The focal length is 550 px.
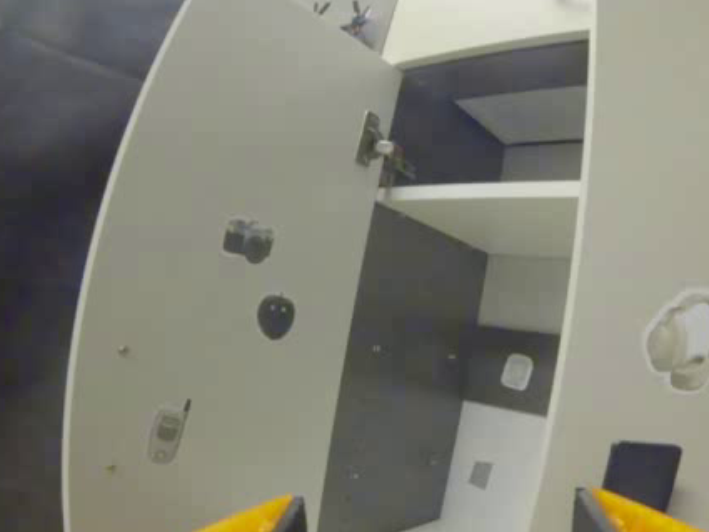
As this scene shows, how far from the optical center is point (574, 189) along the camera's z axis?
0.404 meters

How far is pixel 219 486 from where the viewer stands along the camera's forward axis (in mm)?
403

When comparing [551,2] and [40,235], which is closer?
[551,2]

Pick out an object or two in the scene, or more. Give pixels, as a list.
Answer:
- dark handle (644,472)

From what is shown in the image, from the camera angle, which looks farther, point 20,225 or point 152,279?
point 20,225

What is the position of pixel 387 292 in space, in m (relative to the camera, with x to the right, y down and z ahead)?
(0.035, 0.032, 0.560)

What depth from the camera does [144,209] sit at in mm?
358

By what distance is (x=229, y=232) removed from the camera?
1.346 ft

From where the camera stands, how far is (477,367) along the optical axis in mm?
705

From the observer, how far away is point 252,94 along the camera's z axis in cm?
41.3

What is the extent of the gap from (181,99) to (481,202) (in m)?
0.286

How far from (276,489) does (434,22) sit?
0.556 m

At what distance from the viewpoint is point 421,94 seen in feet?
1.881

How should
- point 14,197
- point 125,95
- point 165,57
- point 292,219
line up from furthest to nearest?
1. point 125,95
2. point 14,197
3. point 292,219
4. point 165,57

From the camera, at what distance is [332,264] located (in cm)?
49.2

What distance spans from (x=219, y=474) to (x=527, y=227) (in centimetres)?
40.5

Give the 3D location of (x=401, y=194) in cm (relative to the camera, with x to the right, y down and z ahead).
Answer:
(4.6, -8.2, 53.2)

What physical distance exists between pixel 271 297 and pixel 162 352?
0.109 metres
